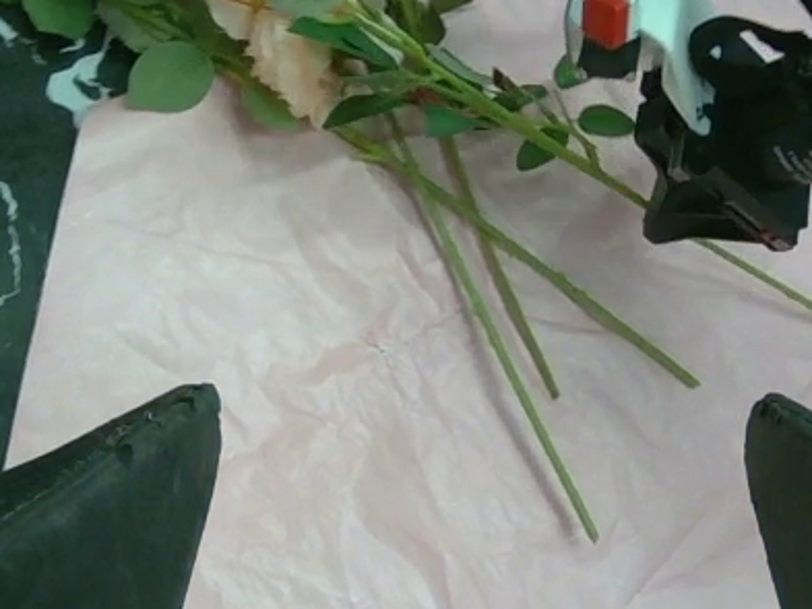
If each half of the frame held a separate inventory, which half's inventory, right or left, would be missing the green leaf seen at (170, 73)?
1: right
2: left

1

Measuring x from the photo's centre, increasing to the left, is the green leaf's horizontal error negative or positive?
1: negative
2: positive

2

